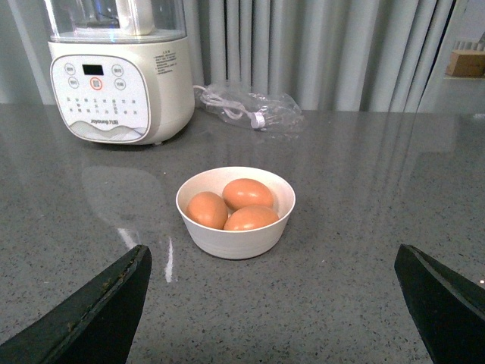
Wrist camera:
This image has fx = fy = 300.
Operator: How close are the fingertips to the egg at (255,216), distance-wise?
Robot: The gap is 175 millimeters.
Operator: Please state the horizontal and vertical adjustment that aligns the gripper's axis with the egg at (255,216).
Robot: Go 2 millimeters right and 93 millimeters down.
